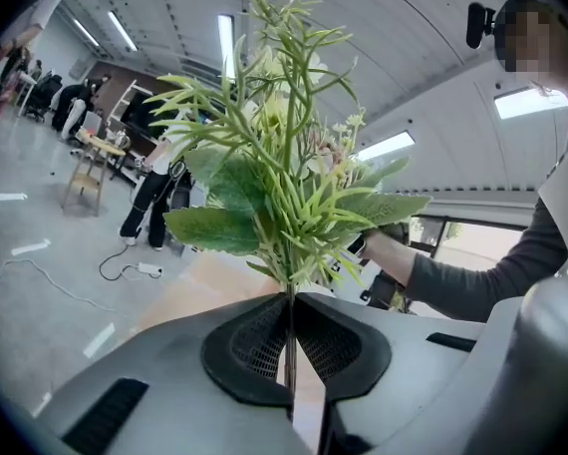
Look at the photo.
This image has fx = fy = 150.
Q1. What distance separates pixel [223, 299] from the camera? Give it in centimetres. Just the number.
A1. 26.6

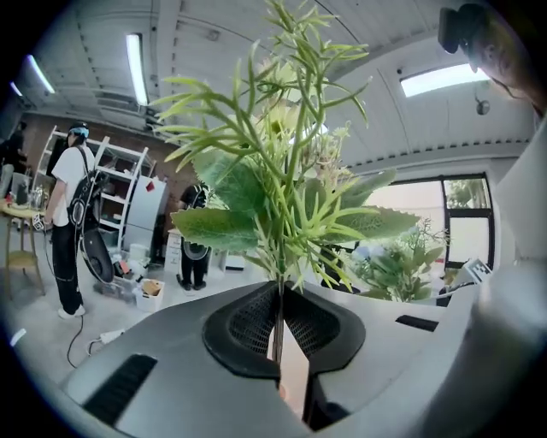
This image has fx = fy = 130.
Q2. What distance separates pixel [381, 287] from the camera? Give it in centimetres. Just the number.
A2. 17.1

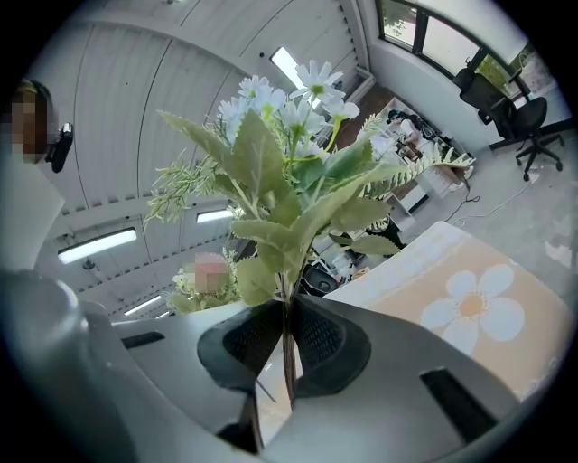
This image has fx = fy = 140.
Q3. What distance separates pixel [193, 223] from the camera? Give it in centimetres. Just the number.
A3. 263.1

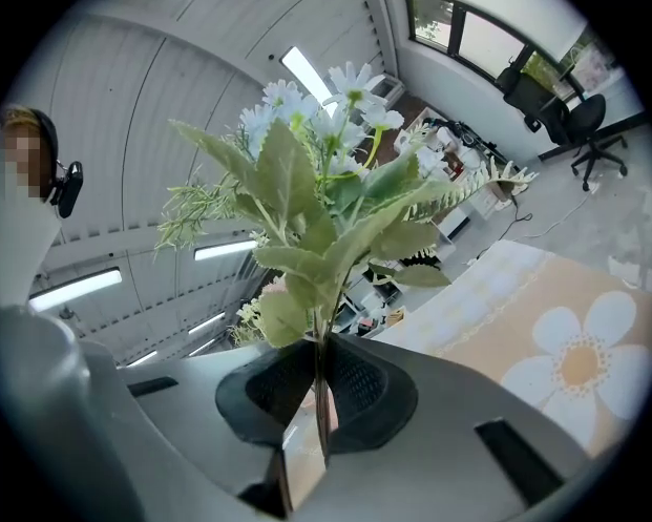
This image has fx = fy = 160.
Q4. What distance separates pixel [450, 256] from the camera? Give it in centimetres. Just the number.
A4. 207.5

